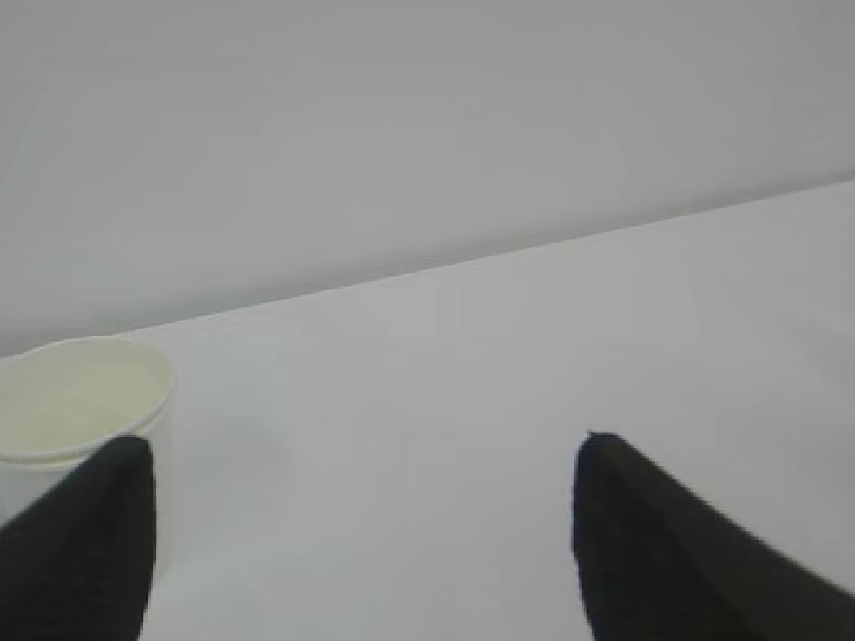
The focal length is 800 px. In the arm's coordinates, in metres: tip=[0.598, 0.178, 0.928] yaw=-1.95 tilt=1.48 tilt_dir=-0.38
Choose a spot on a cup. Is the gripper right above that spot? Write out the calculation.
Cup: pixel (70, 406)
Where the gripper would land: below the image
Error right in the image ≈ -0.109 m
Error up in the image ≈ 0.161 m
Image right, in the arm's axes = (cos(yaw), sin(yaw)) = (cos(-1.95), sin(-1.95)) = (-0.370, -0.929)
Image up, in the arm's axes = (-sin(yaw), cos(yaw)) = (0.929, -0.370)
Move = error right × image right + error up × image up = -0.109 × (-0.370, -0.929) + 0.161 × (0.929, -0.370) = (0.190, 0.042) m
Target = tip + move = (0.598, 0.178) + (0.190, 0.042) = (0.788, 0.220) m
Length of the move = √(0.190² + 0.042²) = 0.195 m
Lined up (within 0.02 m)? 0.195 ≥ 0.02, so no
